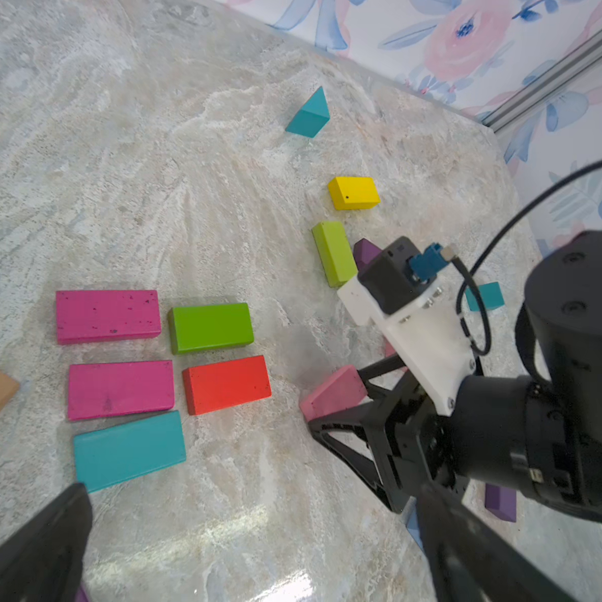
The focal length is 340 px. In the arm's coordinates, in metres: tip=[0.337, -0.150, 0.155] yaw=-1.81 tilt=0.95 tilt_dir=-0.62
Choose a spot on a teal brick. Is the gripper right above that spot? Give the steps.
Teal brick: pixel (127, 450)
Going straight down, the gripper lands at: (153, 472)
Gap right in the picture ≈ -0.016 m
Gap up in the picture ≈ 0.011 m
Picture right, in the arm's axes = (cos(yaw), sin(yaw)) = (cos(-1.81), sin(-1.81)) = (-0.237, -0.972)
Picture up, in the arm's axes = (-sin(yaw), cos(yaw)) = (0.972, -0.237)
Move = gap right × picture right + gap up × picture up = -0.016 × (-0.237, -0.972) + 0.011 × (0.972, -0.237) = (0.014, 0.013) m
New position = tip + move = (0.337, -0.150) + (0.014, 0.013) = (0.351, -0.137) m
Distance to move = √(0.014² + 0.013²) = 0.019 m
Lined up (within 0.02 m)? 0.019 < 0.02, so yes
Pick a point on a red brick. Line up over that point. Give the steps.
Red brick: pixel (226, 383)
Going straight down, the gripper lands at: (153, 472)
Gap right in the picture ≈ 0.044 m
Gap up in the picture ≈ 0.052 m
Picture right, in the arm's axes = (cos(yaw), sin(yaw)) = (cos(-1.81), sin(-1.81)) = (-0.237, -0.972)
Picture up, in the arm's axes = (-sin(yaw), cos(yaw)) = (0.972, -0.237)
Move = gap right × picture right + gap up × picture up = 0.044 × (-0.237, -0.972) + 0.052 × (0.972, -0.237) = (0.040, -0.055) m
New position = tip + move = (0.337, -0.150) + (0.040, -0.055) = (0.377, -0.205) m
Distance to move = √(0.040² + (-0.055)²) = 0.068 m
Lined up already (within 0.02 m)? 0.068 ≥ 0.02, so no
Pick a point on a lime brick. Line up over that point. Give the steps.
Lime brick: pixel (332, 254)
Going straight down, the gripper lands at: (153, 472)
Gap right in the picture ≈ 0.148 m
Gap up in the picture ≈ 0.174 m
Picture right, in the arm's axes = (cos(yaw), sin(yaw)) = (cos(-1.81), sin(-1.81)) = (-0.237, -0.972)
Picture up, in the arm's axes = (-sin(yaw), cos(yaw)) = (0.972, -0.237)
Move = gap right × picture right + gap up × picture up = 0.148 × (-0.237, -0.972) + 0.174 × (0.972, -0.237) = (0.134, -0.185) m
New position = tip + move = (0.337, -0.150) + (0.134, -0.185) = (0.471, -0.335) m
Distance to move = √(0.134² + (-0.185)²) = 0.228 m
Lined up already (within 0.02 m)? 0.228 ≥ 0.02, so no
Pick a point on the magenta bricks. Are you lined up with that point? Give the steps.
Magenta bricks: pixel (107, 316)
Going straight down, the gripper lands at: (153, 472)
Gap right in the picture ≈ -0.039 m
Gap up in the picture ≈ 0.084 m
Picture right, in the arm's axes = (cos(yaw), sin(yaw)) = (cos(-1.81), sin(-1.81)) = (-0.237, -0.972)
Picture up, in the arm's axes = (-sin(yaw), cos(yaw)) = (0.972, -0.237)
Move = gap right × picture right + gap up × picture up = -0.039 × (-0.237, -0.972) + 0.084 × (0.972, -0.237) = (0.091, 0.018) m
New position = tip + move = (0.337, -0.150) + (0.091, 0.018) = (0.428, -0.132) m
Distance to move = √(0.091² + 0.018²) = 0.093 m
Lined up (within 0.02 m)? 0.093 ≥ 0.02, so no
